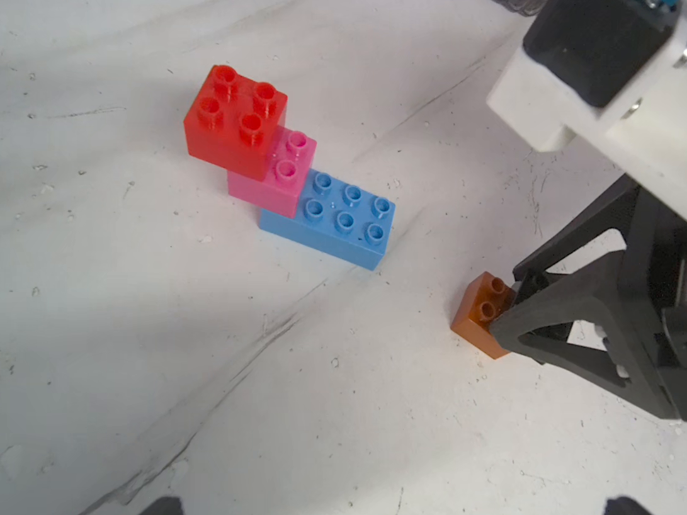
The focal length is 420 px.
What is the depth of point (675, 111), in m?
0.12
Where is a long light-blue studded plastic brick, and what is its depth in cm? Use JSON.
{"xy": [340, 222], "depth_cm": 20.8}
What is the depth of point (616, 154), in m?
0.13
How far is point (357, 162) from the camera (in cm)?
25.5
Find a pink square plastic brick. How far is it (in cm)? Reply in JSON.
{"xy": [272, 194], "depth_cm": 18.9}
